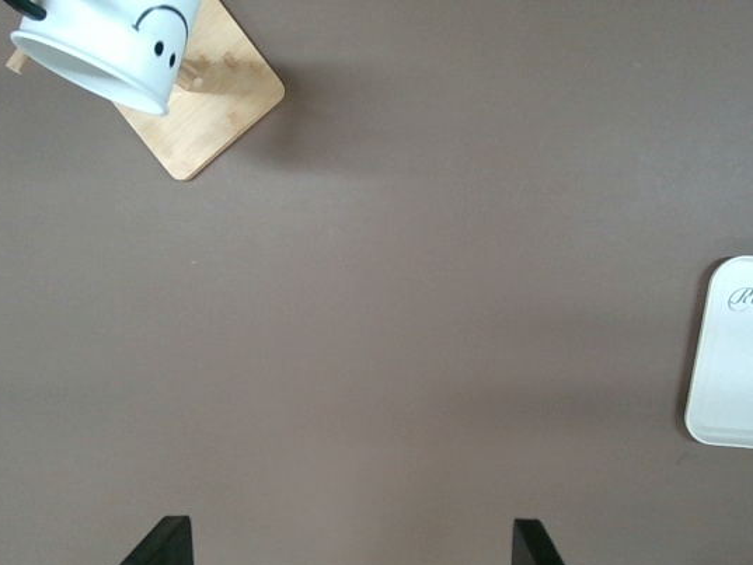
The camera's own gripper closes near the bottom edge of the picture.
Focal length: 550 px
TCP correction for the cup near <119, 49> (centimeters; use signs: + is right and up) ... -15.1, +22.3
